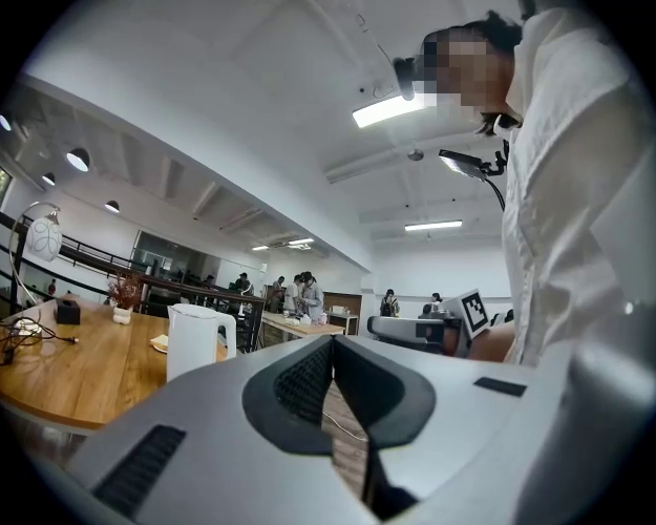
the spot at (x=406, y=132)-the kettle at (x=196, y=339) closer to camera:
the kettle at (x=196, y=339)
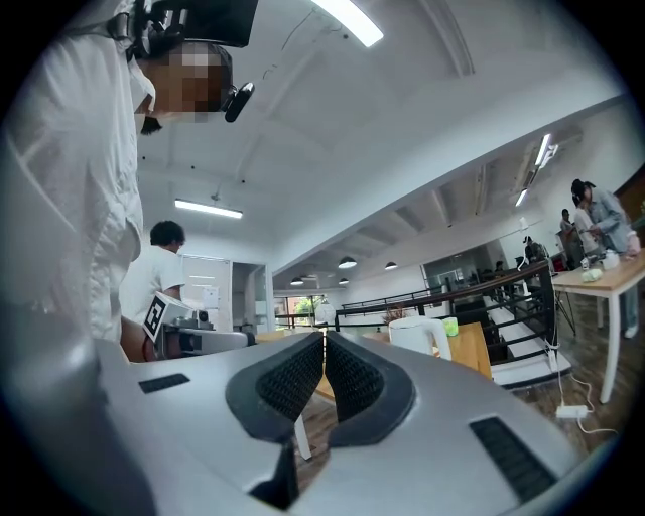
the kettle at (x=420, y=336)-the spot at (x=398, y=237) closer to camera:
the kettle at (x=420, y=336)
